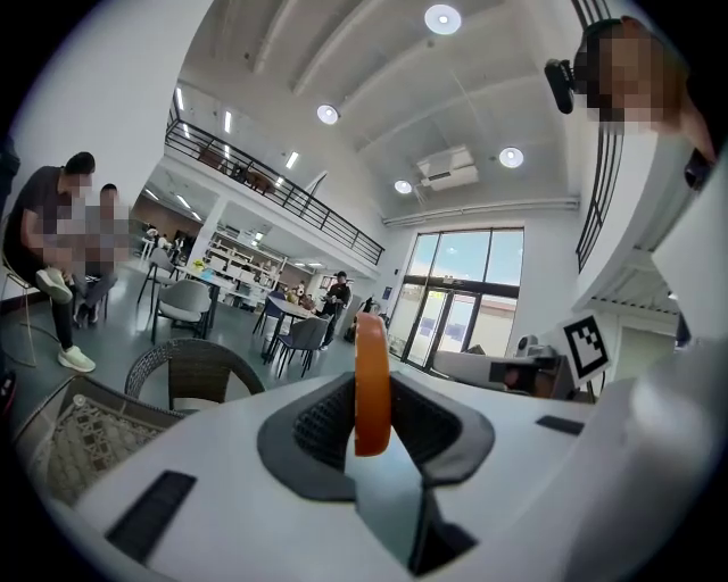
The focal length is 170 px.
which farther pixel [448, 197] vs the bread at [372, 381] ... pixel [448, 197]
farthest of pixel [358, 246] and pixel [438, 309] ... pixel [358, 246]
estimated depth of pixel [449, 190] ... 15.5 ft
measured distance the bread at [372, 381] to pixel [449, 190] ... 20.6 ft
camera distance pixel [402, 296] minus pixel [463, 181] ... 5.2 ft
